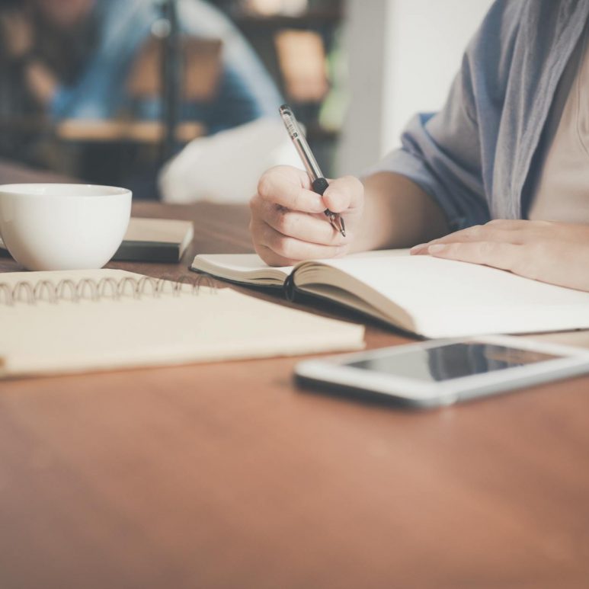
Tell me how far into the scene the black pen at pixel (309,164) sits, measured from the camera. 0.827 metres
